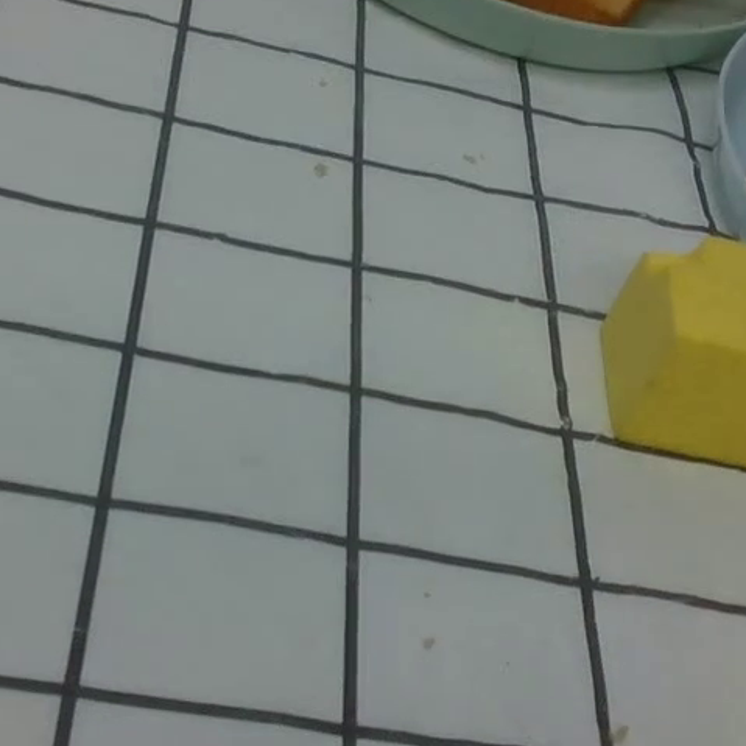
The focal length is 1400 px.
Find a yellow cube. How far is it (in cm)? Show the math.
Position in the image: (715, 348)
Edge pixels: (692, 459), (738, 241)
Size in the image = √((738 − 692)² + (459 − 241)²) = 223 px
Physical size ≈ 4.8 cm
Depth = focal length × physical size / size in the image = 1400 × 4.8 / 223 = 30.1 cm
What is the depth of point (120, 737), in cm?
22.7
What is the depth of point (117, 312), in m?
0.293
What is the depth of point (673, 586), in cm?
28.1
